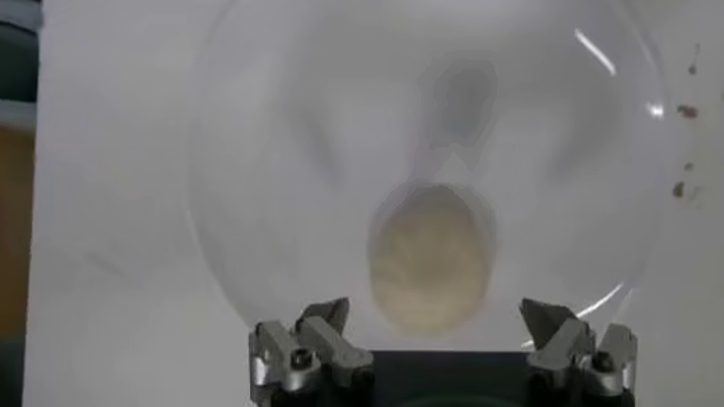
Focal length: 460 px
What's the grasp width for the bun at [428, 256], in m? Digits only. 0.090
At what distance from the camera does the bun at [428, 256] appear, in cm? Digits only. 31.3
